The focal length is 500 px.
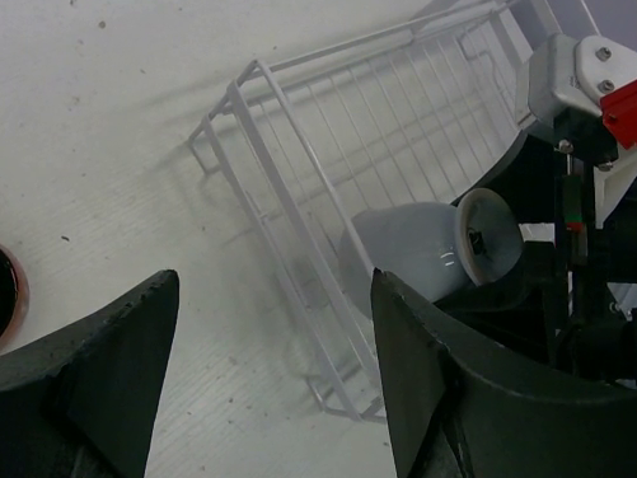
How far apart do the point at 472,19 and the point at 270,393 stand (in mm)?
491

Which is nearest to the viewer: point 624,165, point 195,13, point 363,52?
point 624,165

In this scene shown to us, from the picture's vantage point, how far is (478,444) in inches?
2.91

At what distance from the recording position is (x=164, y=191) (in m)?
0.38

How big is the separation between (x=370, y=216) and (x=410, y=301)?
0.25 meters

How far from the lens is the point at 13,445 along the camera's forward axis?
0.07 m

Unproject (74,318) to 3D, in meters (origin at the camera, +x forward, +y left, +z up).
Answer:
(0.333, 0.167, -0.054)

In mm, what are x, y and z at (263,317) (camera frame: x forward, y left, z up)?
(408, 45, -64)

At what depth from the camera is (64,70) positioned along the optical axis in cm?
35.8

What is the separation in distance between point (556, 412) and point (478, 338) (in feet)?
0.13

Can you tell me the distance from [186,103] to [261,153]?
0.11 m

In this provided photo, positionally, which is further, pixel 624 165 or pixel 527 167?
pixel 527 167

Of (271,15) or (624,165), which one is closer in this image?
(624,165)

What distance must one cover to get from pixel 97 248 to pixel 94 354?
283mm

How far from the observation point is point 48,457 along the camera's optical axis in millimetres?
78

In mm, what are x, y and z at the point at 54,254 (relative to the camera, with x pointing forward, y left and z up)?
(334, 183, -11)

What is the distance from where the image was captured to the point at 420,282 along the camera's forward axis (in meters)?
0.31

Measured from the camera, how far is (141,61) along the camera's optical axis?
392 millimetres

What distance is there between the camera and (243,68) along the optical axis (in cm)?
44.2

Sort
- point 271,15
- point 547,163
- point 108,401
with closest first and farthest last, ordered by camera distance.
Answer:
point 108,401 < point 547,163 < point 271,15

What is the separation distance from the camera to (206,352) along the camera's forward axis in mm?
377

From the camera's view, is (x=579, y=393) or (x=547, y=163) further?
(x=547, y=163)
